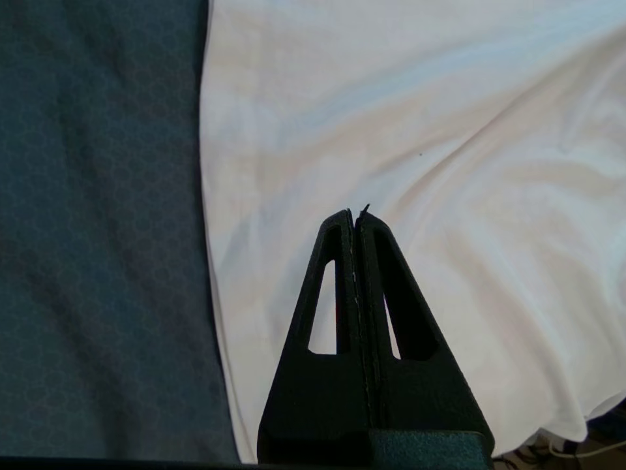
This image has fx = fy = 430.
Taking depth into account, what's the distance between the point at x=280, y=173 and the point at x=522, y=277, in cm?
22.4 cm
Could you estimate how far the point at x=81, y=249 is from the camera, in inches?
7.0 in
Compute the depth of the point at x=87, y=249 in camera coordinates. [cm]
17.9 cm
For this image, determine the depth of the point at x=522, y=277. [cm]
33.3 cm
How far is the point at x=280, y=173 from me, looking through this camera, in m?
0.220 m
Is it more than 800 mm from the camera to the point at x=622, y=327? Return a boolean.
False
